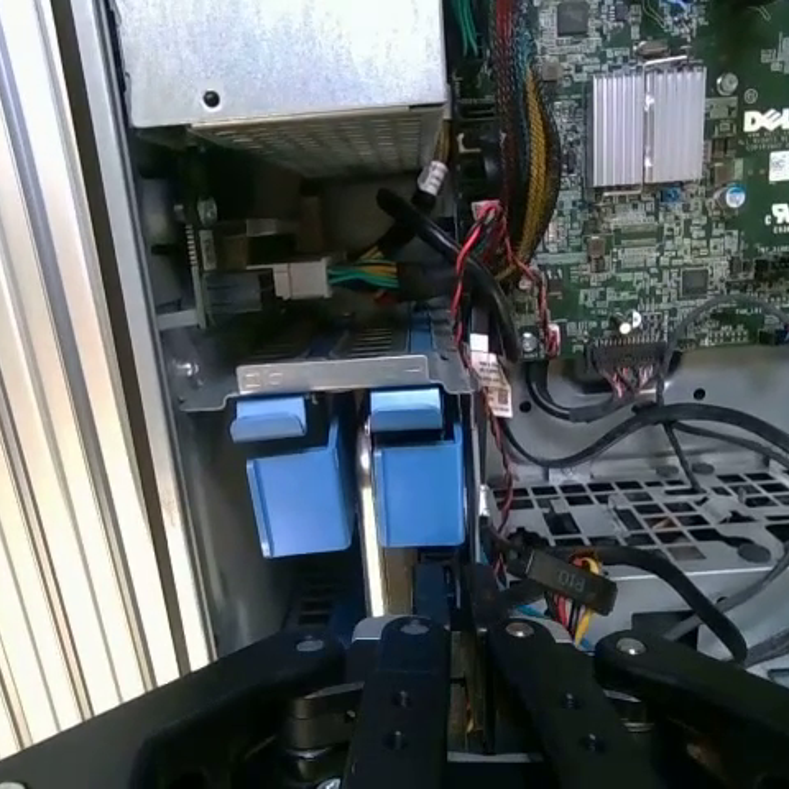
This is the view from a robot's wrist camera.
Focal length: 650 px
(1) Would the robot find the silver heatsink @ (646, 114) too wide for its fingers, which open to 0.7 inches?
a) Yes
b) No
Solution: a
(2) Right or left: which way would the motherboard @ (745, 155) need to move to be horizontally centred in the frame?
a) right
b) left
Solution: b
(3) If we moved the silver heatsink instead of the camera, which way sideways would it need to go to be horizontally centred in the photo?
a) left
b) right
Solution: a
